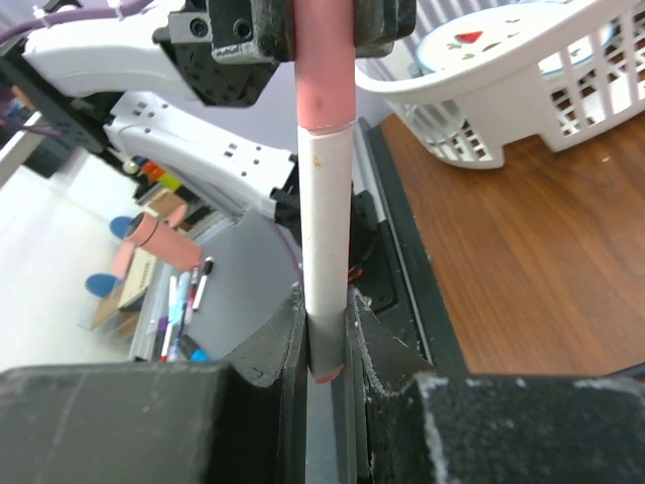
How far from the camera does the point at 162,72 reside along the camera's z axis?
11.18 inches

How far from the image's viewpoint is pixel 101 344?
7.415 feet

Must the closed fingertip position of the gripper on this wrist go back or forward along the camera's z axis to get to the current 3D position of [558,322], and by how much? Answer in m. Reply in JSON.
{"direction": "forward", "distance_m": 0.176}

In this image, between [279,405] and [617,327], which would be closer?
[279,405]

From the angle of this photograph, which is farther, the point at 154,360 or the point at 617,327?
the point at 154,360

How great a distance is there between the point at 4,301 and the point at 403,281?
236.9 cm

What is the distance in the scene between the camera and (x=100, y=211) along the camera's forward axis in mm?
2692

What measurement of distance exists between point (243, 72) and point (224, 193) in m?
0.546

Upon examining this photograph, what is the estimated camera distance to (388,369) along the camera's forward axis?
0.076m

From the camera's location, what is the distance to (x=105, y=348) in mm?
2270

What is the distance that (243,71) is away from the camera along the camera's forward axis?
0.795 feet

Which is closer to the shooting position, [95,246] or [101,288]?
[101,288]

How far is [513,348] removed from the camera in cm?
33.7

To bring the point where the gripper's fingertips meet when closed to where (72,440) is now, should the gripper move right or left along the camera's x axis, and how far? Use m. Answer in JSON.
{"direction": "left", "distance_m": 0.019}

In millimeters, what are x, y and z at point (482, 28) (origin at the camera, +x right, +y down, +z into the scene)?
(195, -282, 504)

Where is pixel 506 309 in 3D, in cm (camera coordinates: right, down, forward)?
(16.0, 5.5, 36.0)

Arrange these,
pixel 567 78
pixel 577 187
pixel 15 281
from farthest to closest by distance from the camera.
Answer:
1. pixel 15 281
2. pixel 577 187
3. pixel 567 78

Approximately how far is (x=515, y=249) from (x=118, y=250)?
2794 millimetres

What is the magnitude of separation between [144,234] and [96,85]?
433 millimetres

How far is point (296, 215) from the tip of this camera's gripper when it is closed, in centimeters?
26.1

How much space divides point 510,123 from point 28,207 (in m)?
2.810

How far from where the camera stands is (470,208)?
0.448m

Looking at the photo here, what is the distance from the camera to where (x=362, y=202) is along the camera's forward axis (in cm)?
55.9

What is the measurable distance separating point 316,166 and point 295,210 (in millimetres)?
308

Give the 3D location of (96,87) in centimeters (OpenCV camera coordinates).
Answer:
(-20.4, -14.0, 34.1)

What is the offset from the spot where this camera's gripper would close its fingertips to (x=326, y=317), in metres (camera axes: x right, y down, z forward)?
(0.000, 0.002, -0.032)

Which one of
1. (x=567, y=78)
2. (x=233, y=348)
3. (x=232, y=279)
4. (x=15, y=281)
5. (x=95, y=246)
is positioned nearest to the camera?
(x=567, y=78)
